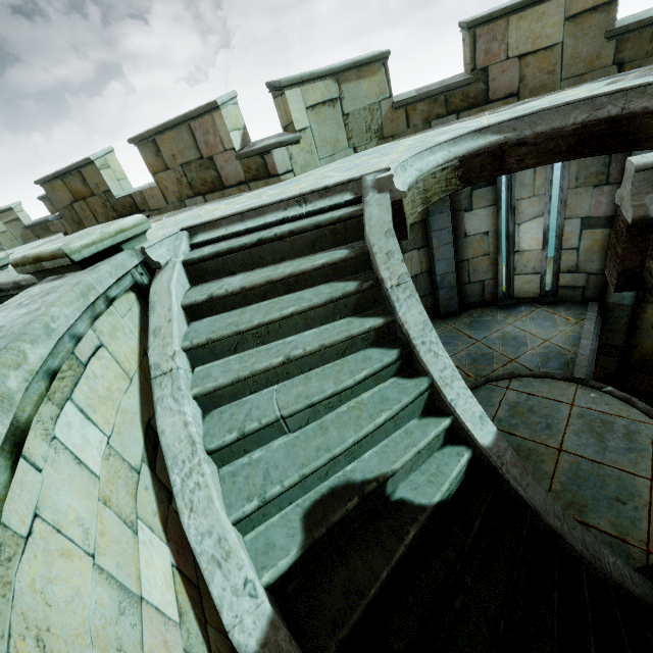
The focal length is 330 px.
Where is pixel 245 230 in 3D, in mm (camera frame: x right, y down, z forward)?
(-903, -1073, 3635)

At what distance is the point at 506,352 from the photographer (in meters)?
7.05

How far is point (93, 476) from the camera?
1909 mm

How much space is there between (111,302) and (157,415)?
1088mm

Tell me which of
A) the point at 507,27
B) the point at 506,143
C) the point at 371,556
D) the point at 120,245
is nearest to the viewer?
the point at 371,556

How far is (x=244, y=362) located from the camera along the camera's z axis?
3064 millimetres

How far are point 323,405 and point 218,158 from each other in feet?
17.3

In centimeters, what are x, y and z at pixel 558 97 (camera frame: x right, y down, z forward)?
(354, -349, 498)

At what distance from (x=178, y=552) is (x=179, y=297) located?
2.22m

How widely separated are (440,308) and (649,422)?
450cm

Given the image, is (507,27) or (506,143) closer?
(506,143)

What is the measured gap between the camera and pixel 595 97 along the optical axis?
3.81 meters

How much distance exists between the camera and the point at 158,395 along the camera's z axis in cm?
279

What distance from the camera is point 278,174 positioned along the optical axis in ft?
19.1

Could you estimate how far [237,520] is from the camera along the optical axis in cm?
240

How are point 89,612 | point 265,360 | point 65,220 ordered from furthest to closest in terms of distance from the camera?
point 65,220 → point 265,360 → point 89,612

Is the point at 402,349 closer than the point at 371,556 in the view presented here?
No

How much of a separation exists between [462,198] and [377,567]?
7218mm

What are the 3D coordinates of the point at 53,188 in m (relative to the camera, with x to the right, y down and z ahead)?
(-6.70, -3.39, 8.02)

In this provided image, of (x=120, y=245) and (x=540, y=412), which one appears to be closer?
(x=120, y=245)

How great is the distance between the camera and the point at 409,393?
9.50 feet

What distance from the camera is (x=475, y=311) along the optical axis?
8586 millimetres

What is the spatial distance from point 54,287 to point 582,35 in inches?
326
